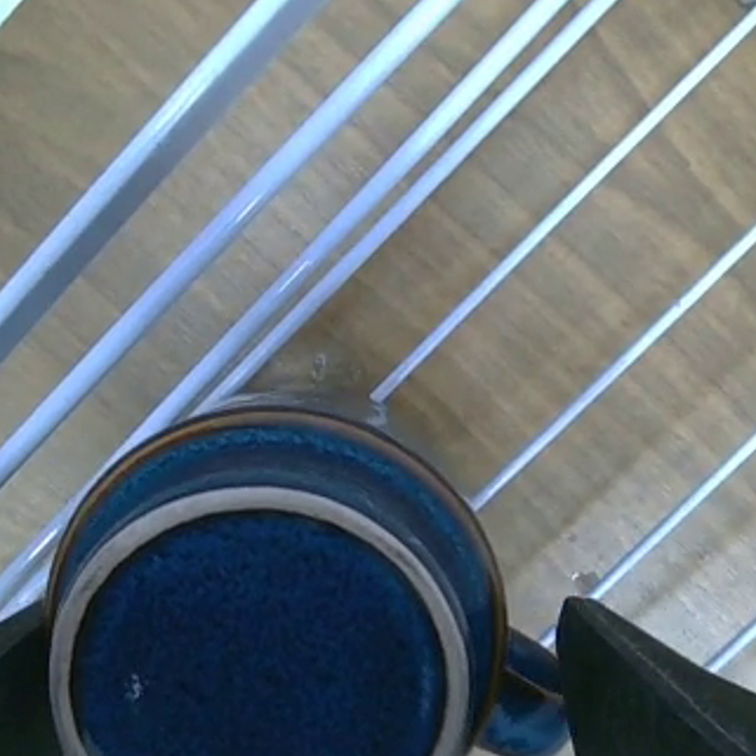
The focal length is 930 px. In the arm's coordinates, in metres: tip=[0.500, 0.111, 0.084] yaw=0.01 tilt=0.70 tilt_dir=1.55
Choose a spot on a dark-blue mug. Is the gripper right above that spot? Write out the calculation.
Dark-blue mug: at (286, 648)
Where the gripper would land: (317, 624)
Gap right in the image: about -0.003 m
Gap up in the image: about 0.009 m, after correcting for the viewing angle (in raw pixels, the point is below the landing spot)
Image right, in the arm's axes = (cos(yaw), sin(yaw)) = (cos(0.01), sin(0.01)) = (1.000, 0.010)
Image up, in the arm's axes = (-sin(yaw), cos(yaw)) = (-0.010, 1.000)
Move = gap right * image right + gap up * image up = -0.003 * (1.000, 0.010) + 0.009 * (-0.010, 1.000) = (-0.003, 0.009) m
Target = tip + move = (0.500, 0.111) + (-0.003, 0.009) = (0.497, 0.120) m
Length of the move = sqrt((-0.003)^2 + 0.009^2) = 0.009 m
Lined up (within 0.02 m)? 0.009 < 0.02, so yes
